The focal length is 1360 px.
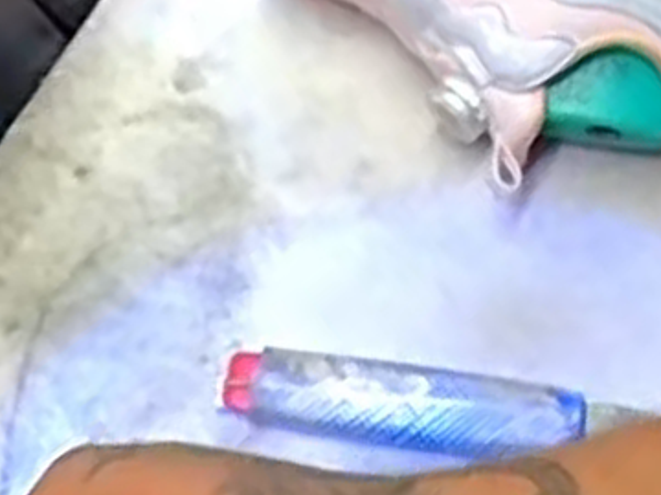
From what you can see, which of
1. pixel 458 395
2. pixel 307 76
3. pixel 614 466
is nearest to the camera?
pixel 614 466

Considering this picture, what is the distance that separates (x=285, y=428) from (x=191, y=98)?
14.5cm

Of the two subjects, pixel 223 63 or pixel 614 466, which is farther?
pixel 223 63

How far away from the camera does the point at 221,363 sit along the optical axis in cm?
49.3

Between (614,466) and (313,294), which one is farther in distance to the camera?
(313,294)

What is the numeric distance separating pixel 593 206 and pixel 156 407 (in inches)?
6.85

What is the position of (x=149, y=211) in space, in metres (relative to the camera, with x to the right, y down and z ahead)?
(-0.068, -0.014, 0.524)

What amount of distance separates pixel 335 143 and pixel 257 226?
0.044m

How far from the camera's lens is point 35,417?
494 mm

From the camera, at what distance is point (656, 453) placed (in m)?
0.293

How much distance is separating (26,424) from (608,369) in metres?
0.205

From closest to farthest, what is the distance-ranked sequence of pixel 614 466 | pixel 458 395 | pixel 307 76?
pixel 614 466
pixel 458 395
pixel 307 76

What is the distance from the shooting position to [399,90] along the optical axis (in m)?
0.527

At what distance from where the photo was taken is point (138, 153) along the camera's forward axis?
1.761 ft

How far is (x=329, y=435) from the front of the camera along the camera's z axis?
0.474 metres

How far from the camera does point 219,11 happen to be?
56.2 cm

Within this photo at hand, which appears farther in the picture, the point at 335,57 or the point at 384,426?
the point at 335,57

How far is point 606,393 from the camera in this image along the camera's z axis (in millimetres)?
473

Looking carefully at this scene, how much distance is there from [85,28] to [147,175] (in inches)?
3.10

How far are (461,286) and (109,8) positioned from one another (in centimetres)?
19.4

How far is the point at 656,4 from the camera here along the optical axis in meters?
0.472

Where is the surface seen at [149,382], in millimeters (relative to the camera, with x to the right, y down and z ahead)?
(-63, 47, 494)

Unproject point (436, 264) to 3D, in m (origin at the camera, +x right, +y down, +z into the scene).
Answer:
(0.039, 0.006, 0.501)
